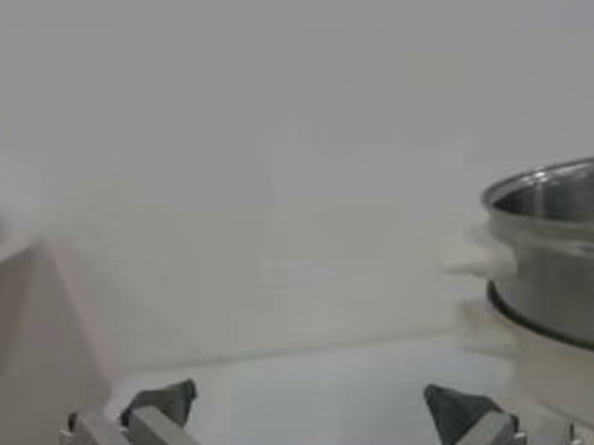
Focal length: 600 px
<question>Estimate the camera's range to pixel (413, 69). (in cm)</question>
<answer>Roughly 66.3 centimetres</answer>
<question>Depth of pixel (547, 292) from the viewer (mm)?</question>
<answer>Roughly 354 millimetres</answer>
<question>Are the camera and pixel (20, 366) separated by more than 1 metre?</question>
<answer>No</answer>
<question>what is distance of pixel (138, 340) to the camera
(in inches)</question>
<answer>Roughly 29.0 inches</answer>
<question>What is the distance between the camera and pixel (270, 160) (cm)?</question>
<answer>Roughly 68.7 centimetres</answer>
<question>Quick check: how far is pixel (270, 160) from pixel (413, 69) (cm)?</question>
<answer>Roughly 18.7 centimetres</answer>
